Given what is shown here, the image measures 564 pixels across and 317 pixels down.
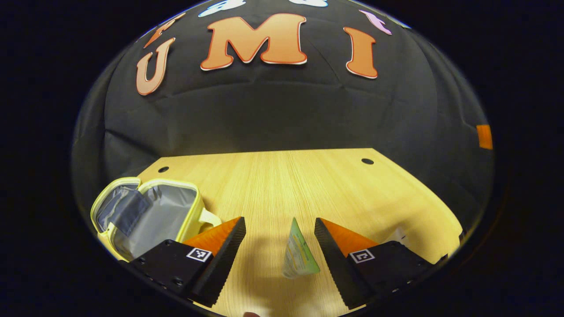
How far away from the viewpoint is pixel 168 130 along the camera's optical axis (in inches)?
18.85

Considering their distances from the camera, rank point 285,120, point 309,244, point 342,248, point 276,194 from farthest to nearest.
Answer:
point 285,120
point 276,194
point 309,244
point 342,248

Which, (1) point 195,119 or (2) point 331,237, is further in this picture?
(1) point 195,119

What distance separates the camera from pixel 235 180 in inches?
16.65

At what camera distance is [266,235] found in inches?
9.63

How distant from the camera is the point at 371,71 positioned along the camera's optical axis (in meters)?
0.38

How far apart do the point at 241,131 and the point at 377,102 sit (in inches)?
23.95

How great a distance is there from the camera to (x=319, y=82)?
0.43 meters

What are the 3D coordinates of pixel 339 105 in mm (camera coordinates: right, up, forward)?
(228, 249, 481)

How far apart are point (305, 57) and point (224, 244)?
1.882ft

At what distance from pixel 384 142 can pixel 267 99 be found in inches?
24.03

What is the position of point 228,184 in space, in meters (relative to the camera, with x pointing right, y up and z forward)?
(-0.161, -0.079, 0.406)

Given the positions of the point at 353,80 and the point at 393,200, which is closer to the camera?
the point at 393,200

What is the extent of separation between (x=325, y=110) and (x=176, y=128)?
2.101ft

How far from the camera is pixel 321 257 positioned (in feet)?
0.62

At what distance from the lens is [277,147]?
0.58 metres

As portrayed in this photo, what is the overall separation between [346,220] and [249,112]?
488 mm

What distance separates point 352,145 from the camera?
590mm

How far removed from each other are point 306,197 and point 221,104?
17.79 inches

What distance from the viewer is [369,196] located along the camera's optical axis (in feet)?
1.07

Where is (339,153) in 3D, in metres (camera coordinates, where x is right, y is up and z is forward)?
(0.255, 0.040, 0.572)

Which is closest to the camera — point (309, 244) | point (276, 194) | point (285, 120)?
point (309, 244)

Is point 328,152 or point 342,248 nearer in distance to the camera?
point 342,248
